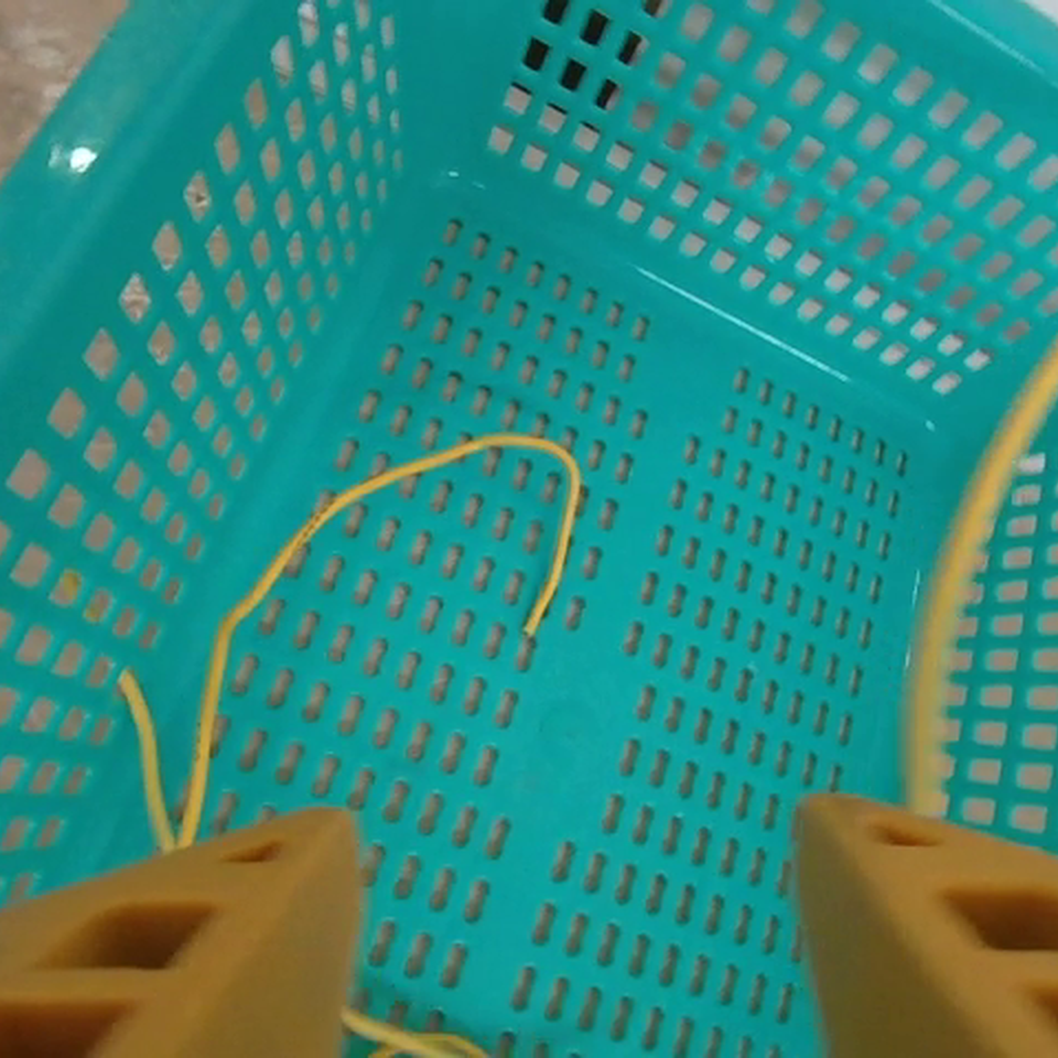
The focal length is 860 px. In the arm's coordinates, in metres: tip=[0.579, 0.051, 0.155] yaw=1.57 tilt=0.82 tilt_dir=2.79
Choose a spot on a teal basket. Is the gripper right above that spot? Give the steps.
Teal basket: pixel (153, 287)
Where the gripper would land: (392, 812)
Error right in the picture: about -0.056 m
Error up in the picture: about 0.082 m
Picture right, in the arm's axes = (cos(yaw), sin(yaw)) = (cos(1.57), sin(1.57)) = (0.001, 1.000)
Picture up, in the arm's axes = (-sin(yaw), cos(yaw)) = (-1.000, 0.001)
Move = error right * picture right + error up * picture up = -0.056 * (0.001, 1.000) + 0.082 * (-1.000, 0.001) = (-0.082, -0.056) m
Target = tip + move = (0.579, 0.051) + (-0.082, -0.056) = (0.497, -0.005) m
Distance to move = sqrt((-0.082)^2 + (-0.056)^2) = 0.099 m
Lined up (within 0.02 m)? 0.099 >= 0.02, so no
